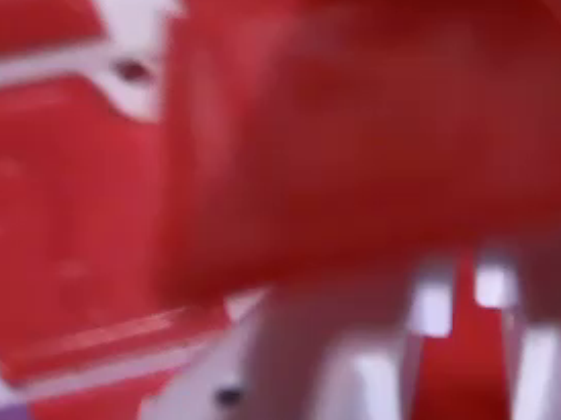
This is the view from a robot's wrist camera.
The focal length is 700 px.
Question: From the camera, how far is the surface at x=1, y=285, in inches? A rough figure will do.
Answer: about 3 inches

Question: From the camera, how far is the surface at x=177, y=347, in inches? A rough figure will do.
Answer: about 3 inches

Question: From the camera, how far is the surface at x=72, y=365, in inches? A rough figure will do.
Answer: about 3 inches

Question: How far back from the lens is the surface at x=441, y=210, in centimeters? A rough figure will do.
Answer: about 3 centimeters

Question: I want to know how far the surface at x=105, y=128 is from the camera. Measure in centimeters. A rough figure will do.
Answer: about 7 centimeters

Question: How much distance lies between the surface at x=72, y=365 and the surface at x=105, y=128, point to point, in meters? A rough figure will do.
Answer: about 0.03 meters

